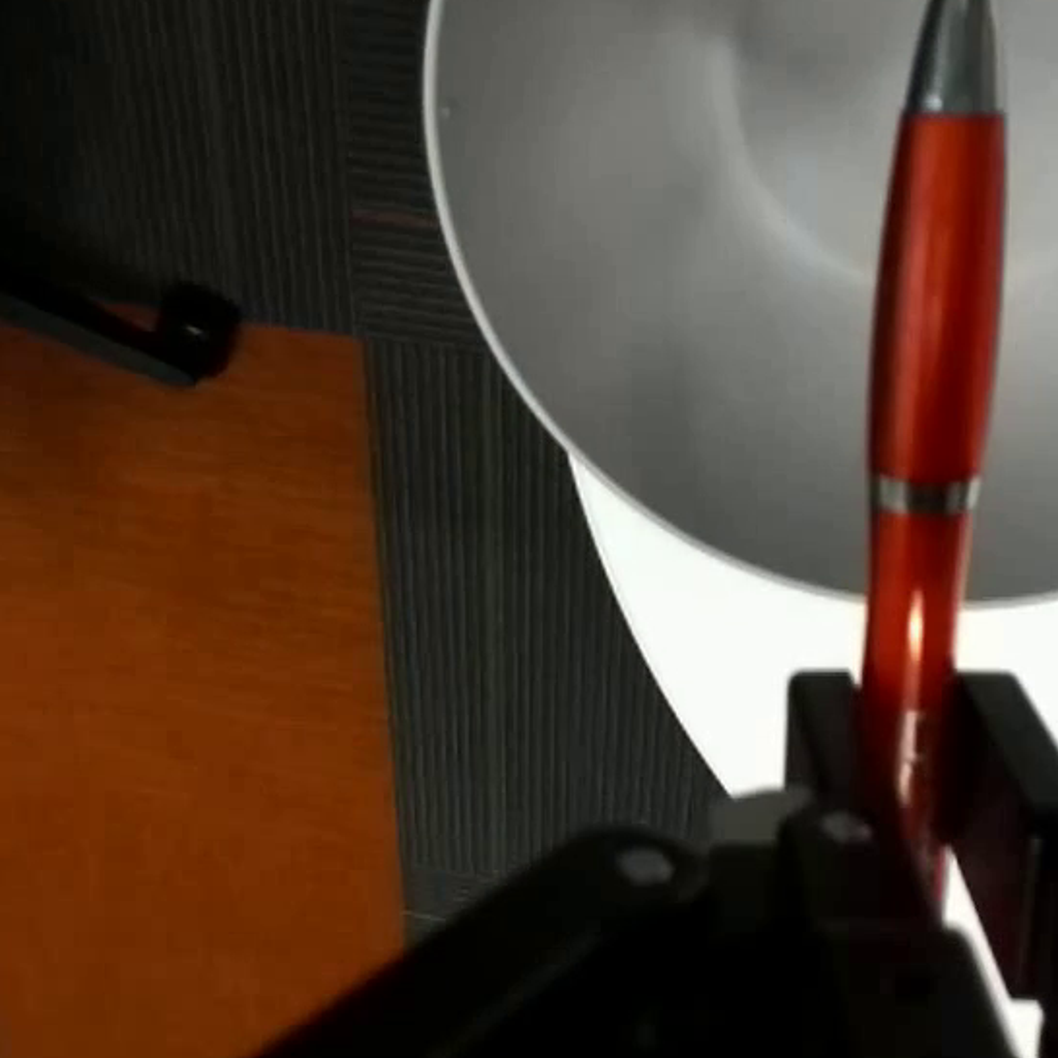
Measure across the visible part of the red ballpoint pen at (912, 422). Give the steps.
Actual span ≈ 1.3 cm
Endpoints: (870, 419), (988, 428)
Apparent span = sqrt((988 - 870)^2 + (428 - 419)^2) = 118 px
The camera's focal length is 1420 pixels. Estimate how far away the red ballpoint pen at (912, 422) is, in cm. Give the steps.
Depth = focal length * actual span / apparent span = 1420 * 1.3 / 118 = 15.6 cm
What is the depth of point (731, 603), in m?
0.37
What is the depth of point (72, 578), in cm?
137.1
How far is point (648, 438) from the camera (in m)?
0.28
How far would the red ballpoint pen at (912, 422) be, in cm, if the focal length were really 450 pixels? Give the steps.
Depth = focal length * actual span / apparent span = 450 * 1.3 / 118 = 5.0 cm
